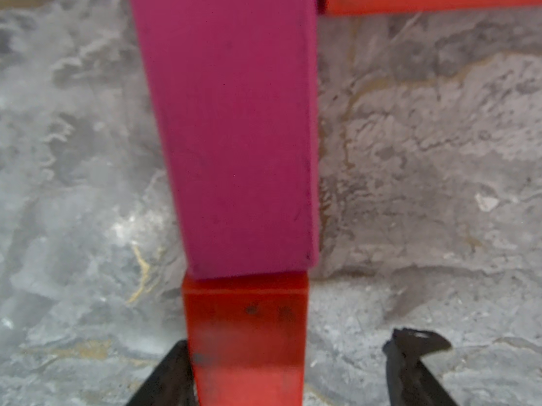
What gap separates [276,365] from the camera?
8.5cm

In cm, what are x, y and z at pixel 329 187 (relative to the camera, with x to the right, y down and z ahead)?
(1.4, -0.4, 8.0)

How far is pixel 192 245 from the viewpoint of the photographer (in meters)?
0.069

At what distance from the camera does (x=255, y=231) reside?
6.7cm

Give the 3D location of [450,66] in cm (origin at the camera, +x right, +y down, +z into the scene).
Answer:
(3.9, -2.8, 6.6)

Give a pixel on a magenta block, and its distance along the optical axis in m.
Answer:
(227,87), 0.053 m

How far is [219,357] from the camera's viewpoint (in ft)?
0.277

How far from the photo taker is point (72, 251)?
8.7 centimetres

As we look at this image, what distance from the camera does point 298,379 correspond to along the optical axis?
0.288 feet

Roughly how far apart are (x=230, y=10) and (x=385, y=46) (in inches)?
1.34

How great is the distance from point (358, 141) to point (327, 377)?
0.259 ft

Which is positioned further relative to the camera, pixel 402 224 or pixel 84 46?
pixel 402 224

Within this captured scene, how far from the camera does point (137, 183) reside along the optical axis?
7.8 centimetres

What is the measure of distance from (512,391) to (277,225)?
12.2 centimetres

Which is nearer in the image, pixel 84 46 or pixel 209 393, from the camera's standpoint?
pixel 84 46

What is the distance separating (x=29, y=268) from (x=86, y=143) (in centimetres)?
3.8

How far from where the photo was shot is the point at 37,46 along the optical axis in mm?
64
